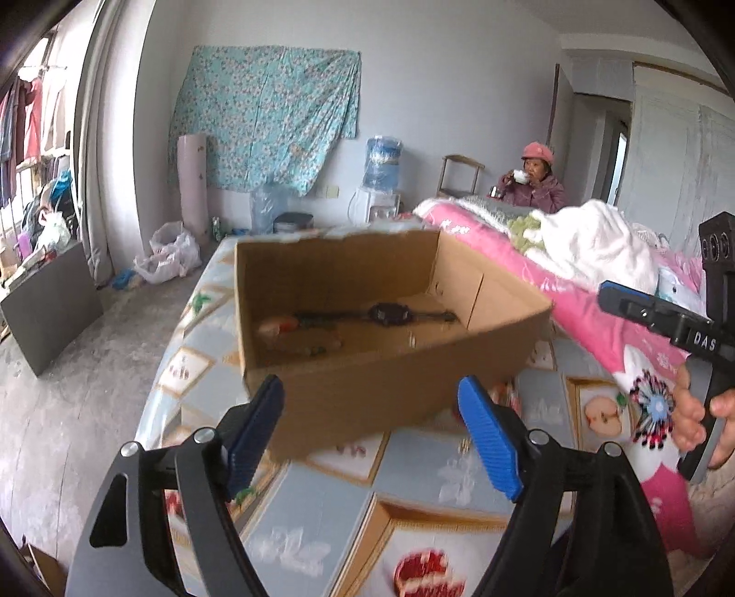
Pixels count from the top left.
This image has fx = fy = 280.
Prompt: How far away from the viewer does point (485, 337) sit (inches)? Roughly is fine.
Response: roughly 8 in

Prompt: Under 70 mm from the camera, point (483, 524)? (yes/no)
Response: no

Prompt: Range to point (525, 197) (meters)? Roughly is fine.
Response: roughly 1.43 m

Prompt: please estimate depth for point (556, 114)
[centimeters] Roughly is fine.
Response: roughly 174 cm

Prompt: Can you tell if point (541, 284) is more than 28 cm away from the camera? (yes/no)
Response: yes

